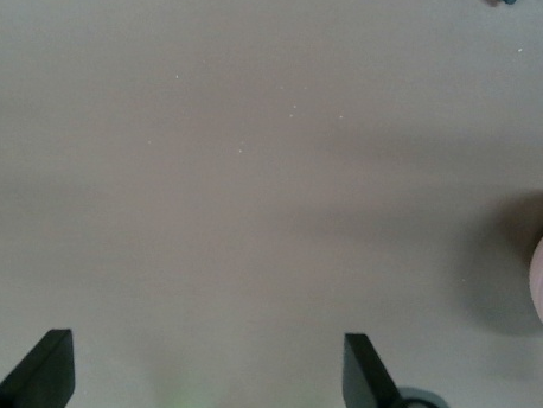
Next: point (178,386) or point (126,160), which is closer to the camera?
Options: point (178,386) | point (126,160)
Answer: point (126,160)
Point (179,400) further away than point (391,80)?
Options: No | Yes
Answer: Yes
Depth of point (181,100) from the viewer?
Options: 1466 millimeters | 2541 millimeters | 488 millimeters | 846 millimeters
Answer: 488 millimeters
